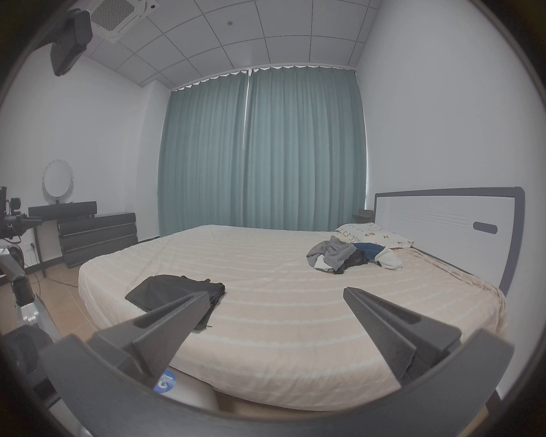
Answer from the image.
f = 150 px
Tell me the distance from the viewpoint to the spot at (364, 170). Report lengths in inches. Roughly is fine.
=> Roughly 68 inches from the viewpoint.
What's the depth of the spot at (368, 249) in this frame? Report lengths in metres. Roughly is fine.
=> The camera is 0.72 metres from the spot at (368, 249).
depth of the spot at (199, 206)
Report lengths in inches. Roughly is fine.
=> Its depth is about 84 inches.
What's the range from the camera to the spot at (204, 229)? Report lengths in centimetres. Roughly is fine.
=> Depth: 150 centimetres.
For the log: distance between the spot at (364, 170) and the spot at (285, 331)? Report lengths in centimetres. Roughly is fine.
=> I get 208 centimetres.
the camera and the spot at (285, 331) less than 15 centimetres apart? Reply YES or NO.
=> NO.
